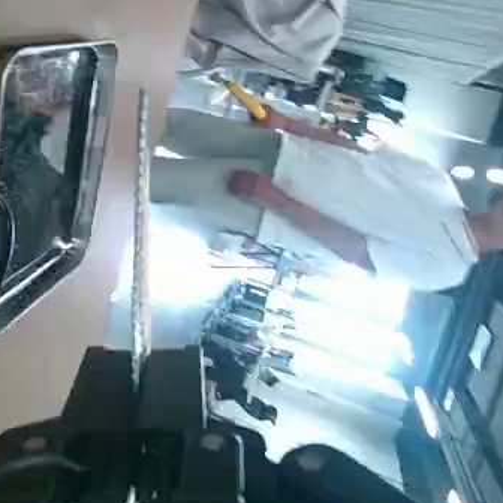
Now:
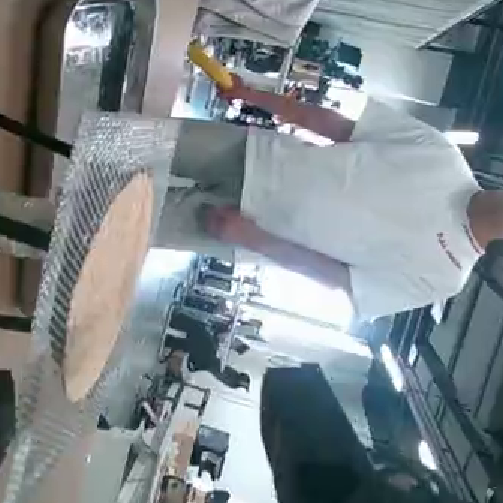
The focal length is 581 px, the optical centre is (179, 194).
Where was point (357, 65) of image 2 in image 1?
[400, 100]
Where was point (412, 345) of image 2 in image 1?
[449, 389]
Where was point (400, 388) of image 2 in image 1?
[435, 434]
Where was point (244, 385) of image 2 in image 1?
[271, 418]
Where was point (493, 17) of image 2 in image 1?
out of view
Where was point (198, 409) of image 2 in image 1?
hidden
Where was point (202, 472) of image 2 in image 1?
hidden
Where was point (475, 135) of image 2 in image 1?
out of view
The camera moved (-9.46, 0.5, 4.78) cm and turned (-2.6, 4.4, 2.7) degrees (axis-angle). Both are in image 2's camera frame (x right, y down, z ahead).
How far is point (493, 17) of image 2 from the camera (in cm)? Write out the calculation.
Match in image 1: out of view, so can't triangulate
Estimated depth ≈ 582.3 cm
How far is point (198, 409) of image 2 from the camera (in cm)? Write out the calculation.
Match in image 1: hidden, so can't triangulate
Estimated depth ≈ 625.8 cm
